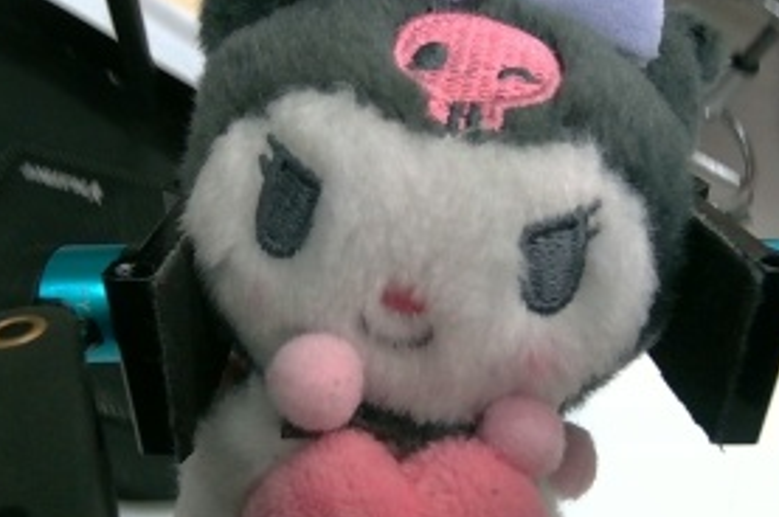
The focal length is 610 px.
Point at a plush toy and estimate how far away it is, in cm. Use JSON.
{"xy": [434, 181], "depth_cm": 7.3}
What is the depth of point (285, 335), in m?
0.079
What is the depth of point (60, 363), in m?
0.065
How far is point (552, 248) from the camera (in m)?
0.075
